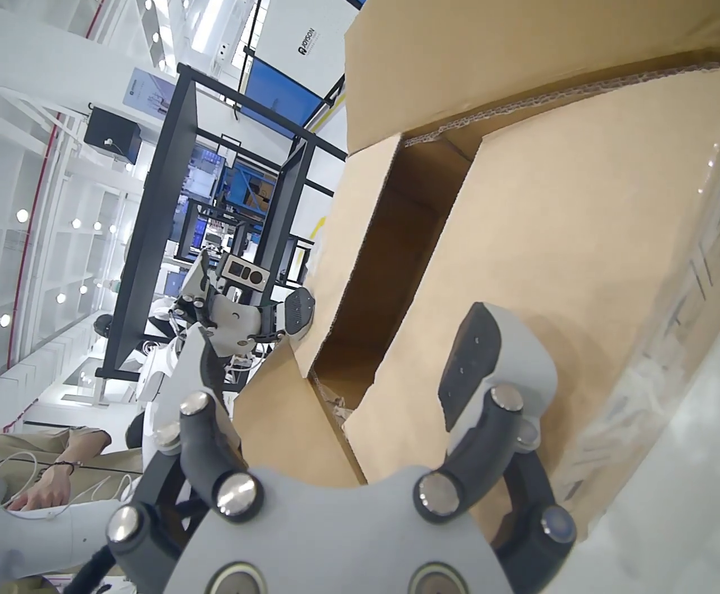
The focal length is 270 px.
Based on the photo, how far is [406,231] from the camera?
35.7 cm

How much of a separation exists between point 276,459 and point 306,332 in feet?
0.382

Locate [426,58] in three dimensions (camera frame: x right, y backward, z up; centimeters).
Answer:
(5.0, -17.4, 16.7)

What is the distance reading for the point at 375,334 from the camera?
0.384 metres

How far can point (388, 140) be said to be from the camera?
232 millimetres

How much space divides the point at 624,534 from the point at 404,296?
0.963 feet

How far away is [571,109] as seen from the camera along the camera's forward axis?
116 mm

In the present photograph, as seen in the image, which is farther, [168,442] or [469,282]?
[469,282]

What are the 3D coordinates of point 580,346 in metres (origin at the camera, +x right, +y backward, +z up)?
(0.083, -0.096, -0.016)

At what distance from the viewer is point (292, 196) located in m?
0.770

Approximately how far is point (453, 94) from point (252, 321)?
0.274 metres

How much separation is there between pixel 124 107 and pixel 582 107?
3905 millimetres

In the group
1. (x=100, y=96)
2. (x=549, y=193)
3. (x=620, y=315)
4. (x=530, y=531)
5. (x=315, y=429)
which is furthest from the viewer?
(x=100, y=96)

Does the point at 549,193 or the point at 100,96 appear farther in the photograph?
the point at 100,96

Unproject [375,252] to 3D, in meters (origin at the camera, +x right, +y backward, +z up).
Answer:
(0.029, -0.350, 0.060)

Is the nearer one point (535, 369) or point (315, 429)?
point (535, 369)

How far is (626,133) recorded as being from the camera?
94 millimetres

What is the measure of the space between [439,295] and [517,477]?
10.3 centimetres

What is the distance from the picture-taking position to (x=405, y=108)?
0.204 meters

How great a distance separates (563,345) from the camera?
0.330ft

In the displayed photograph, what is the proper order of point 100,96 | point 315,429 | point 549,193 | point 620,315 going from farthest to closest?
1. point 100,96
2. point 315,429
3. point 549,193
4. point 620,315

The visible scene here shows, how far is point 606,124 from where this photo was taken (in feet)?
0.331

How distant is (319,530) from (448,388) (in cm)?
5.6
